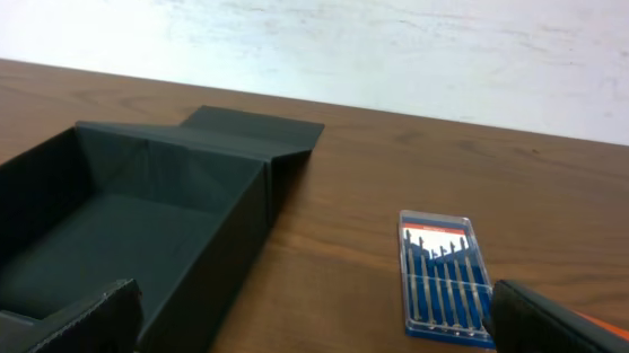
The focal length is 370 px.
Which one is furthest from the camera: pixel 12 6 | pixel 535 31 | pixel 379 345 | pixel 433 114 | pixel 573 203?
pixel 12 6

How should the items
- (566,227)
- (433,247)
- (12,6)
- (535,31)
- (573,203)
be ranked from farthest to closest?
1. (12,6)
2. (535,31)
3. (573,203)
4. (566,227)
5. (433,247)

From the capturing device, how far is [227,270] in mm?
264

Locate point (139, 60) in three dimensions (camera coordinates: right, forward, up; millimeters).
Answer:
(-313, 648, 208)

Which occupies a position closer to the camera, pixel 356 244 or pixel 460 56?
pixel 356 244

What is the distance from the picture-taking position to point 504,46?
1.641 feet

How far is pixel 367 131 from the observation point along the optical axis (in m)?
0.54

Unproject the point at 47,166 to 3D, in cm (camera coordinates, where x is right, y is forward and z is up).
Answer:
(-23.7, 32.2, 0.9)

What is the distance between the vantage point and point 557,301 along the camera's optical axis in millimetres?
307

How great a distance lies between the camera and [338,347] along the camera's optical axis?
0.855ft

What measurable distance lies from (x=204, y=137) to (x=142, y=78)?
0.30m

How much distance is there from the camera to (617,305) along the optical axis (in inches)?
12.10

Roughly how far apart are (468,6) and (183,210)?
439mm

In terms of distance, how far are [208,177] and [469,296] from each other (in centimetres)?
24.7

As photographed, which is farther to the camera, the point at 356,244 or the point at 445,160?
the point at 445,160

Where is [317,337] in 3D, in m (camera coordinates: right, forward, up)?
(0.002, 0.266, -0.118)

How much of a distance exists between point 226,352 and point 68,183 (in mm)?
228

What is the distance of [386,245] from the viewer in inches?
13.78

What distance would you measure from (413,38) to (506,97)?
0.533 ft

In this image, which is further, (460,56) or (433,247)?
(460,56)

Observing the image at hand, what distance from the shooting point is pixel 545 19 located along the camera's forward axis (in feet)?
1.54

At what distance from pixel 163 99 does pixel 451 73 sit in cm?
44.9

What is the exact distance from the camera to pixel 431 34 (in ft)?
1.68
